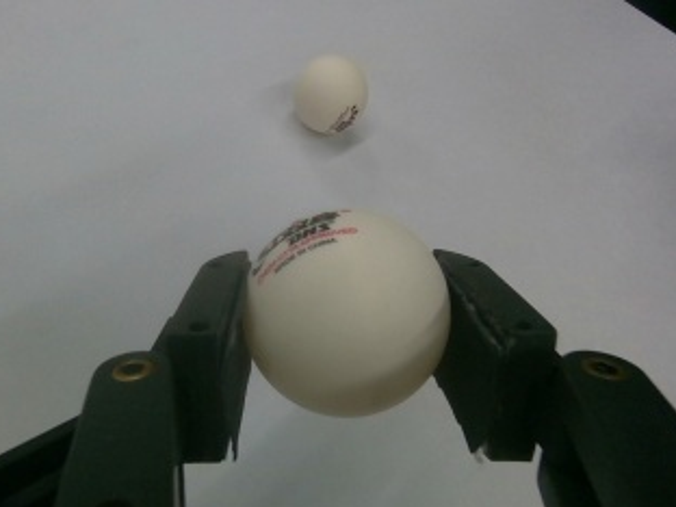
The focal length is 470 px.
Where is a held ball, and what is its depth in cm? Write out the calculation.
Location: (330, 92)
Edges: (303, 126), (355, 64)
Span in the image = sqrt((355 - 303)**2 + (126 - 64)**2) = 81 px
Physical span ~ 4.0 cm
Distance = focal length * physical span / span in the image = 470 * 4.0 / 81 = 23.2 cm
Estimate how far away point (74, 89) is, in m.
0.243
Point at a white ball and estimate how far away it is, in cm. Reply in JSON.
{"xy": [349, 315], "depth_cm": 6.8}
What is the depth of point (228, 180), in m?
0.233
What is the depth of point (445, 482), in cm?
17.9
